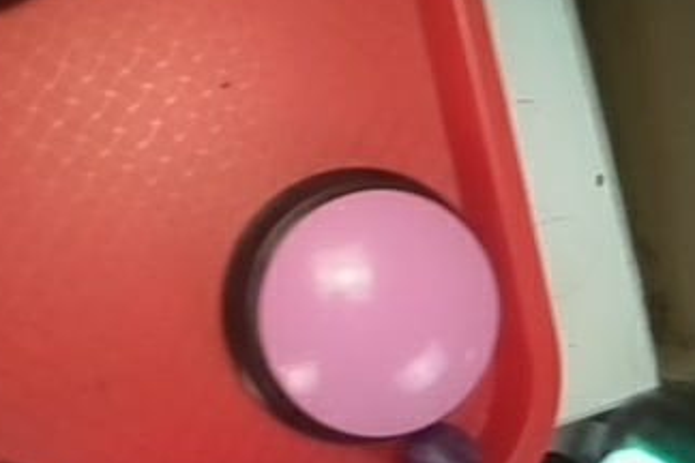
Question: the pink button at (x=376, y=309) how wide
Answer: Approx. 7 centimeters

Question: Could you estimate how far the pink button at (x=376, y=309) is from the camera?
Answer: Approx. 20 centimeters

